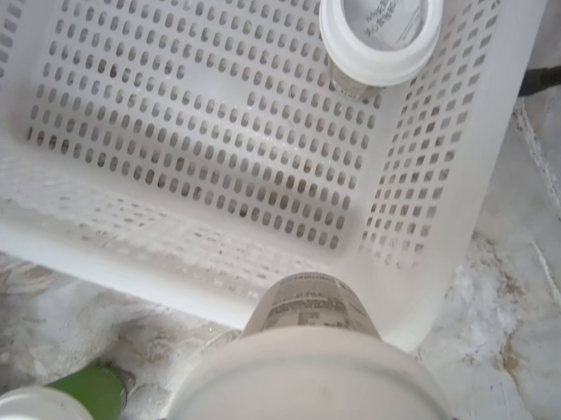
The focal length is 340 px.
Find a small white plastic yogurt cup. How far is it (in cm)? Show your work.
Pixel: (382, 3)
Opposite edges: (319, 21), (441, 21)
Apparent size = 441 - 319 = 122 px
Real size ≈ 6.7 cm
Depth = focal length · real size / apparent size = 340 · 6.7 / 122 = 18.7 cm
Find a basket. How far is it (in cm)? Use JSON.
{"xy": [90, 108], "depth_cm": 26.3}
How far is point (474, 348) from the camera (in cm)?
28.8
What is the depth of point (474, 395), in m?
0.29
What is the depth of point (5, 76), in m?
0.24
